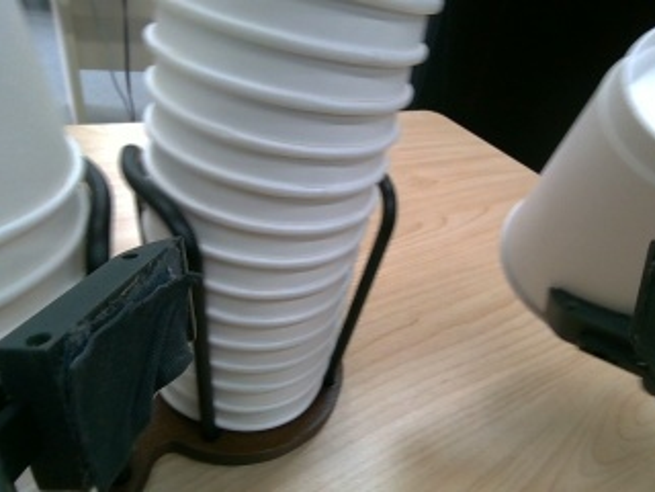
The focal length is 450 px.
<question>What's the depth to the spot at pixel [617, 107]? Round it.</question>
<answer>Close to 14 cm.</answer>
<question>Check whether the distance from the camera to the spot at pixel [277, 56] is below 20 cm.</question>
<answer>Yes.</answer>
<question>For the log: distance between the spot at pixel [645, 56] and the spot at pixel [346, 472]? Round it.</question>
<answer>About 22 cm, straight-line.</answer>
